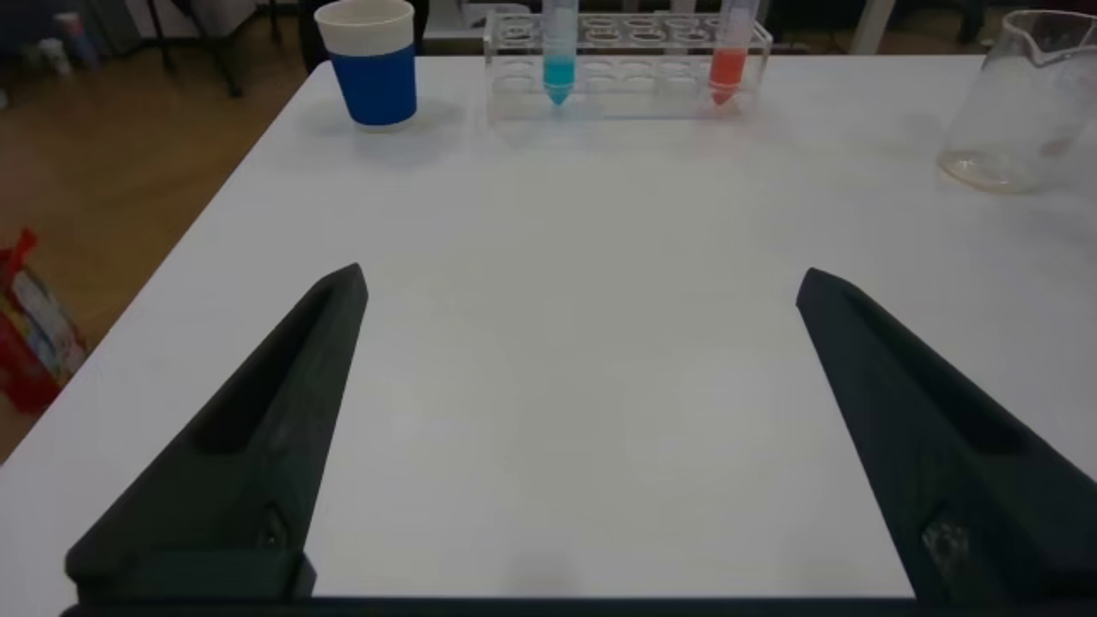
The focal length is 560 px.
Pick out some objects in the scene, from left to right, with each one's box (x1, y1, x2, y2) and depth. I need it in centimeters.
blue and white cup: [314, 0, 417, 132]; 43.1 cm
clear test tube rack: [485, 12, 773, 122]; 57.1 cm
tube with blue liquid: [542, 0, 578, 106]; 48.0 cm
tube with red liquid: [710, 0, 759, 106]; 45.3 cm
clear glass beaker: [938, 10, 1097, 192]; 36.8 cm

